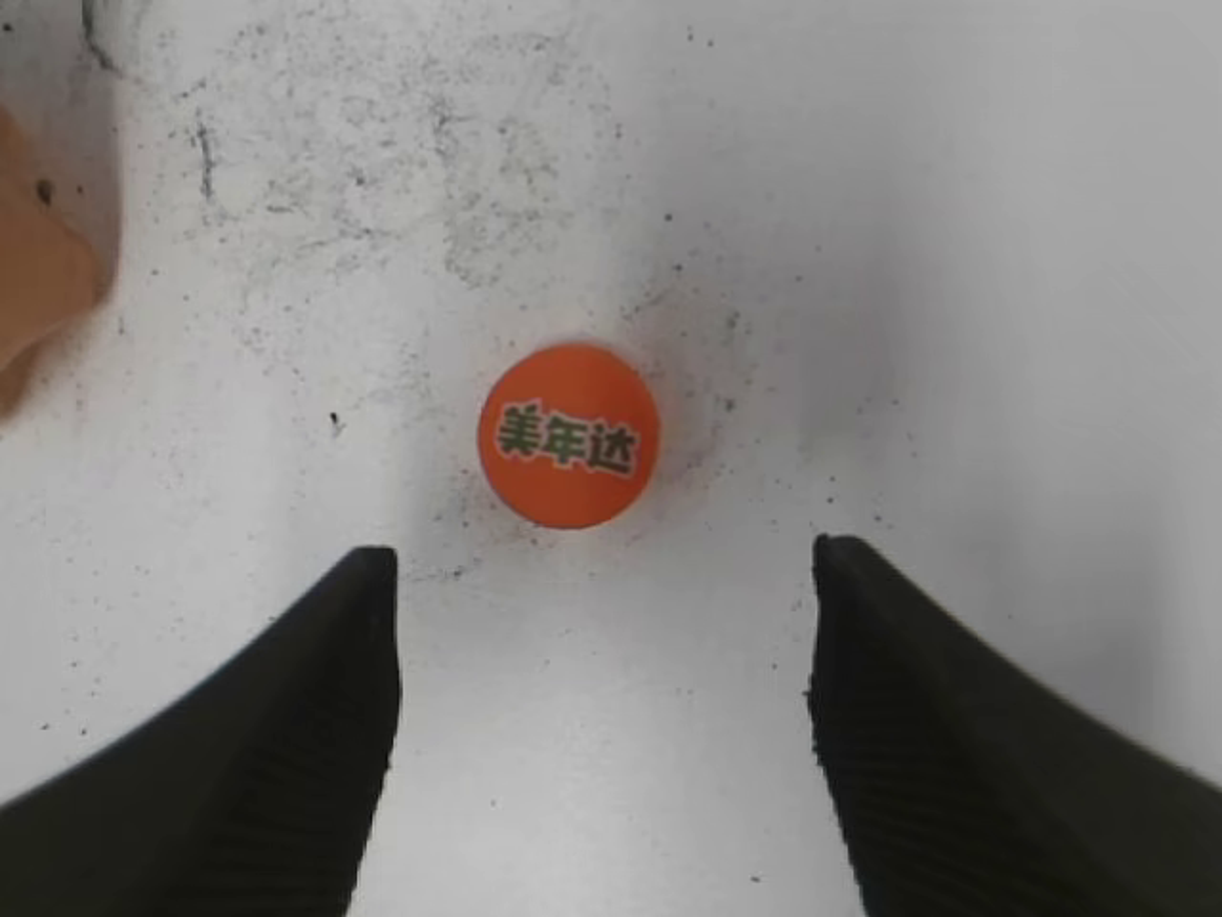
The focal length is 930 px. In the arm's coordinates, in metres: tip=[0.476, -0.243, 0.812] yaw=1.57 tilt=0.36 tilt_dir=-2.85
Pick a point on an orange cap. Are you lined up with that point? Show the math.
Orange cap: pixel (568, 434)
Going straight down, the gripper lands at: (625, 557)
Gap right in the picture ≈ -0.008 m
Gap up in the picture ≈ 0.022 m
Picture right, in the arm's axes = (cos(yaw), sin(yaw)) = (cos(1.57), sin(1.57)) = (0.001, 1.000)
Picture up, in the arm's axes = (-sin(yaw), cos(yaw)) = (-1.000, 0.001)
Move = gap right * picture right + gap up * picture up = -0.008 * (0.001, 1.000) + 0.022 * (-1.000, 0.001) = (-0.022, -0.008) m
New position = tip + move = (0.476, -0.243) + (-0.022, -0.008) = (0.454, -0.251) m
Distance to move = sqrt((-0.022)^2 + (-0.008)^2) = 0.023 m
Lined up (within 0.02 m)? 0.023 >= 0.02, so no
